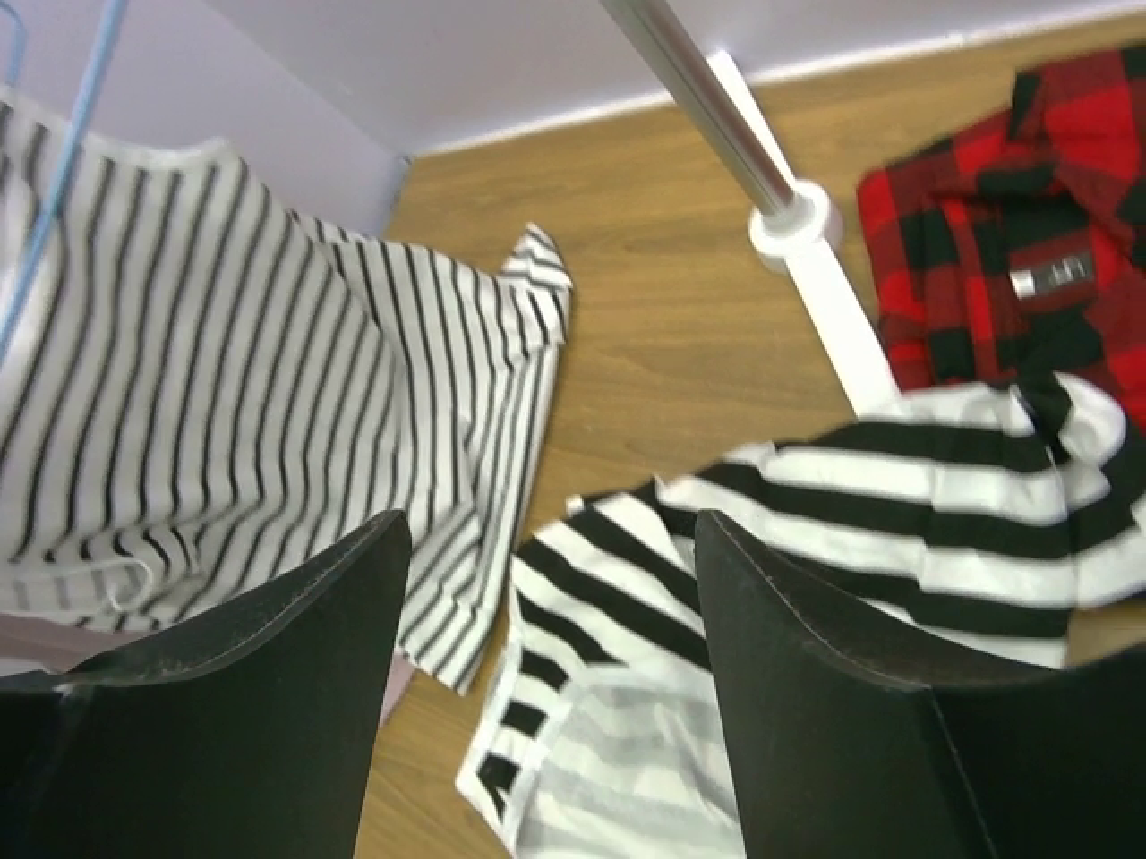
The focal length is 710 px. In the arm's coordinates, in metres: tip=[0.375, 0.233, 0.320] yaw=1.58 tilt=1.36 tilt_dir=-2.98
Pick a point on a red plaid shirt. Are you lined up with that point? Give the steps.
Red plaid shirt: at (1005, 233)
Where the gripper would land if lowered straight down: (888, 667)
Gap right in the picture ≈ 0.112 m
Gap up in the picture ≈ 0.219 m
Picture right, in the arm's axes = (cos(yaw), sin(yaw)) = (cos(1.58), sin(1.58)) = (-0.009, 1.000)
Picture up, in the arm's axes = (-sin(yaw), cos(yaw)) = (-1.000, -0.009)
Move = gap right · picture right + gap up · picture up = 0.112 · (-0.009, 1.000) + 0.219 · (-1.000, -0.009) = (-0.220, 0.110) m
Target = tip + move = (0.375, 0.233) + (-0.220, 0.110) = (0.155, 0.343) m
Distance to move = √((-0.220)² + 0.110²) = 0.246 m
Lined up (within 0.02 m)? 0.246 ≥ 0.02, so no
